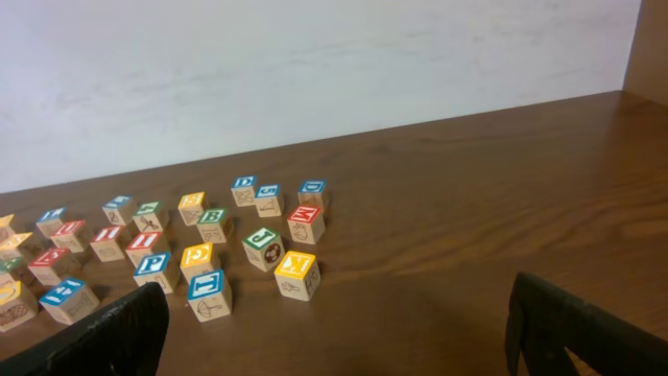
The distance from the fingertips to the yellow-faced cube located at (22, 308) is 400 mm.
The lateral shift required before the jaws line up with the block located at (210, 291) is 106 mm to the left.
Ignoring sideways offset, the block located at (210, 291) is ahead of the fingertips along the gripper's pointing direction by 157 mm.
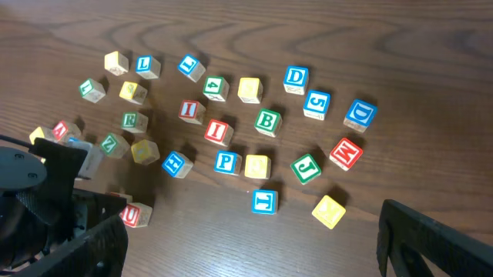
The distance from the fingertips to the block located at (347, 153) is 257 mm.
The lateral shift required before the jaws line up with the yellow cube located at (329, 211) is 104 mm to the right.
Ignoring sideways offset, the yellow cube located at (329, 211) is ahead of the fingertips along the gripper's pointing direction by 170 mm.
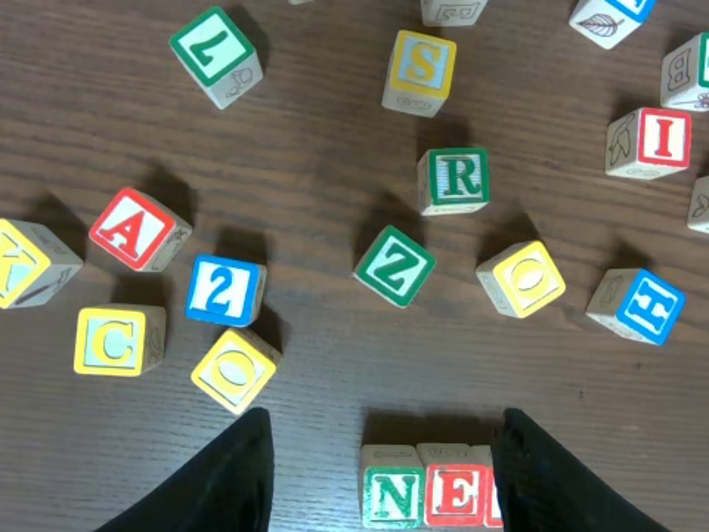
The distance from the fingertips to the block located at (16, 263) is 203 mm.
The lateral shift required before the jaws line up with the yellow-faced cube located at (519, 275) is 70 mm to the right.
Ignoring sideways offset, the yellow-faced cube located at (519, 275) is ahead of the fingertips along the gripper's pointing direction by 142 mm.
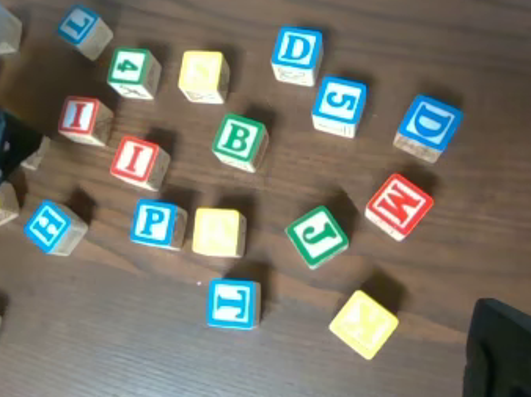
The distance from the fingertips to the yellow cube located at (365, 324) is 243 mm.
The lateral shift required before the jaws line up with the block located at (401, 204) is 129 mm to the right.
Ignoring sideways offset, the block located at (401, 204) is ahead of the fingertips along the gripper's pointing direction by 208 mm.
